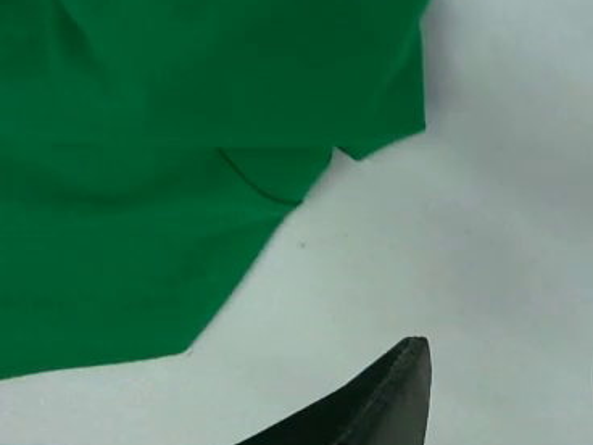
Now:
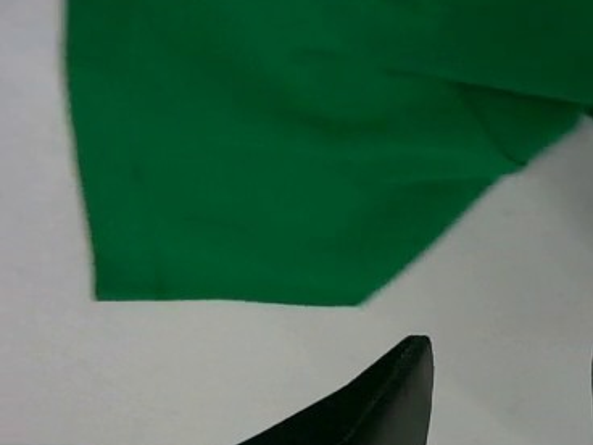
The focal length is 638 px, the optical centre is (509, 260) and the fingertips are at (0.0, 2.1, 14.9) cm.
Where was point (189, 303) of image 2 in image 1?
[21, 380]
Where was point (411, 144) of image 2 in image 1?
[192, 203]
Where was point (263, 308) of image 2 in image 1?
[93, 372]
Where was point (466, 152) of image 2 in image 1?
[240, 202]
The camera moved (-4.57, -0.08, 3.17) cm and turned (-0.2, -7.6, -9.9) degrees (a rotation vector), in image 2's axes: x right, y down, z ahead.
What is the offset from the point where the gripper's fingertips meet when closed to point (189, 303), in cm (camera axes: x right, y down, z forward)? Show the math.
In image 1: (21, 380)
Lens distortion: too large to triangulate
Depth ~ 24.4 cm
Right of the camera ~ -12.4 cm
Down from the camera ~ 1.7 cm
From the fingertips = (right, down, depth) - fingertips = (-12.4, 1.7, 24.4) - (0.0, 2.1, 14.9) = (-12.4, -0.4, 9.5) cm
Between the fingers? no
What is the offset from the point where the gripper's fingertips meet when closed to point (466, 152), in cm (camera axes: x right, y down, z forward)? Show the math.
In image 1: (240, 202)
Lens distortion: small
With the camera's turn undone = (240, 202) rotated by (0.2, 7.6, 9.9) degrees = (348, 166)
Parallax in x = 348 - 466 = -118 px
Pixels from centre = 348 - 509 = -161 px
Depth = (focal length * move right - pixels from centre * move ahead) / parallax = (638 * (-4.57) - (-161) * 3.17) / (-118) = (-2915.66 - (-510.37)) / (-118) = -2405.29 / (-118) = 20.4 cm
Right of the camera = (x - centre x) * depth / focal length = (466 - 509) * 20.4 / 638 = -1.4 cm
Down from the camera = (y - centre y) * depth / focal length = (152 - 260) * 20.4 / 638 = -3.5 cm
From the fingertips = (right, down, depth) - fingertips = (-1.4, -3.5, 20.4) - (0.0, 2.1, 14.9) = (-1.4, -5.6, 5.5) cm
Between the fingers? no
